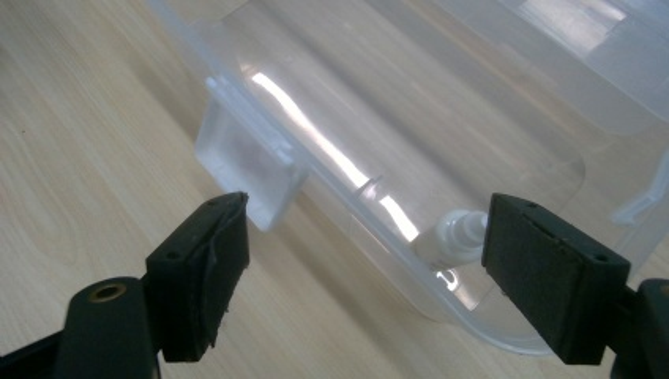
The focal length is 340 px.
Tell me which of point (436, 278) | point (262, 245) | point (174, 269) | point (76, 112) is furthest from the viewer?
point (76, 112)

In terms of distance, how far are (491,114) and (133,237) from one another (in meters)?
0.285

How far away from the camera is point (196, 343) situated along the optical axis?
0.228ft

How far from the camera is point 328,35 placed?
0.959ft

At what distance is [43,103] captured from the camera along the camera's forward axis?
0.886 feet

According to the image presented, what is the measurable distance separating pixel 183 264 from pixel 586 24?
0.378 metres

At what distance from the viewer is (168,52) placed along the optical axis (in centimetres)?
28.4

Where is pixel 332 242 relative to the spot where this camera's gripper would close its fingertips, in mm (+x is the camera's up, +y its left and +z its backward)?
(-28, 10, -128)

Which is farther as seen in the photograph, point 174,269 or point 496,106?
point 496,106

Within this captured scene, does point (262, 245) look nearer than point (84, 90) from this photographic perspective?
Yes

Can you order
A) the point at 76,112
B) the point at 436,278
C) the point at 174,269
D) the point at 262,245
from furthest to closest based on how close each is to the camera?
the point at 76,112 > the point at 262,245 > the point at 436,278 > the point at 174,269

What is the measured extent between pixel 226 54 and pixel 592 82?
0.305 meters

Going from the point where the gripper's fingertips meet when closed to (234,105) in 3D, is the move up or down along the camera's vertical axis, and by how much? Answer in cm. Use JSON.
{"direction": "up", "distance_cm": 4.8}

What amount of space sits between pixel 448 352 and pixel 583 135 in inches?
7.81

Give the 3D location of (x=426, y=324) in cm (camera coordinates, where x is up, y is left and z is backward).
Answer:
(-8.9, -6.2, -22.6)

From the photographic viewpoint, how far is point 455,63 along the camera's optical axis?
28.5 cm

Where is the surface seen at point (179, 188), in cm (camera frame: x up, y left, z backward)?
(0.1, 11.3, -25.1)

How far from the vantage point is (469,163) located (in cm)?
26.0

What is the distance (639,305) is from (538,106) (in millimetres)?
255

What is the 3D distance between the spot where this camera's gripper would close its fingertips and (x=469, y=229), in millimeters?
79

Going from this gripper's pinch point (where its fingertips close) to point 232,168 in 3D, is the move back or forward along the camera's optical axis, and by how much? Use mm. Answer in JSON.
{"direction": "forward", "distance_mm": 85}

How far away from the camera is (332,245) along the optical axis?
0.240m

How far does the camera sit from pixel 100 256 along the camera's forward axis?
0.236m

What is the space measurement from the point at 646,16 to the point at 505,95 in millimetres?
156

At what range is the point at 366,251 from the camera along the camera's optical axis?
0.784ft

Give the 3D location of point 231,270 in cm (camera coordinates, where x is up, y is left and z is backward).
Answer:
(-2.0, 2.5, -8.5)

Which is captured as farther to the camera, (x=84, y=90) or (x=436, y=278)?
(x=84, y=90)
